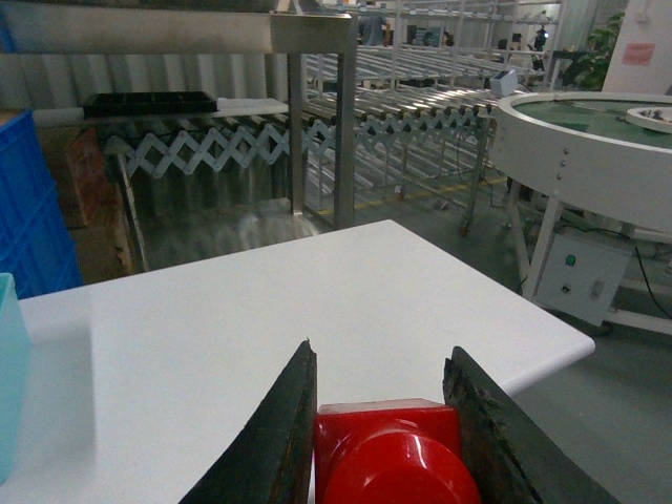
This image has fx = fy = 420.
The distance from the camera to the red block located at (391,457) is 2.7 inches.
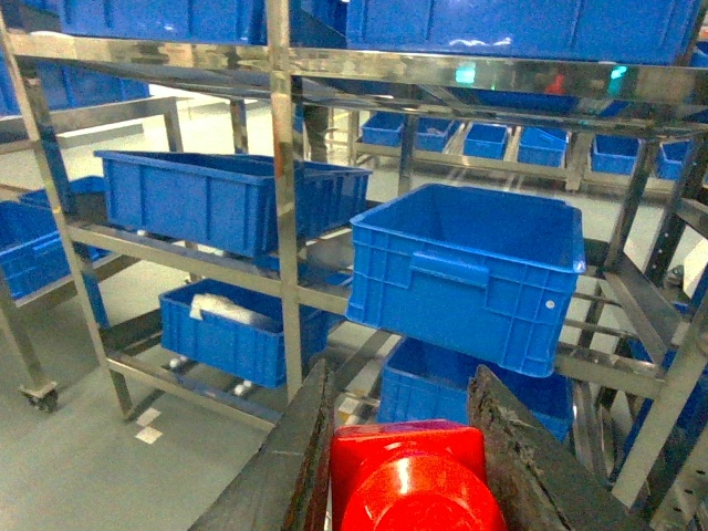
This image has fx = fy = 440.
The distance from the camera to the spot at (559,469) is 2.7 inches.
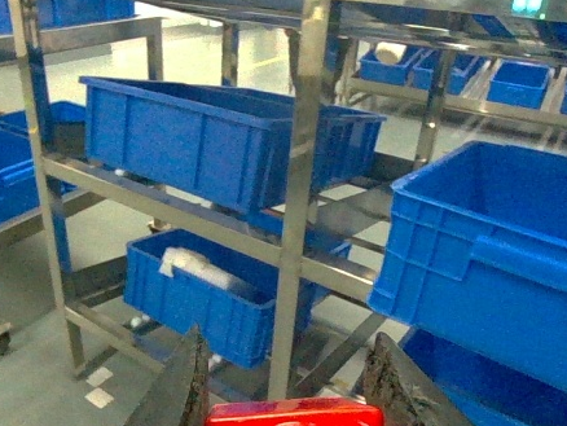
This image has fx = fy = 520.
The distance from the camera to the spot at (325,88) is 28.7 inches.
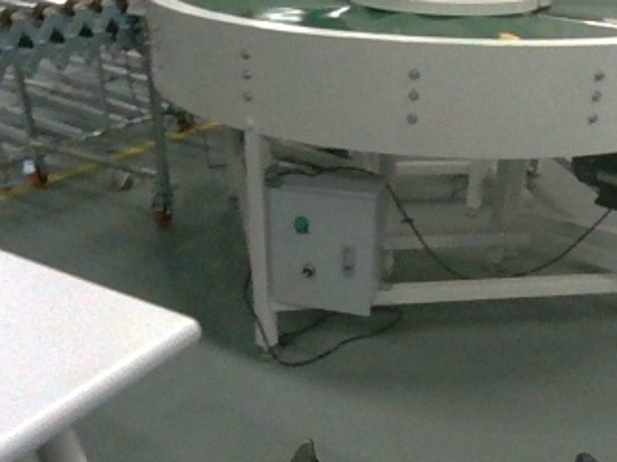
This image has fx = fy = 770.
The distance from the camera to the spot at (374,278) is 73.3 inches.
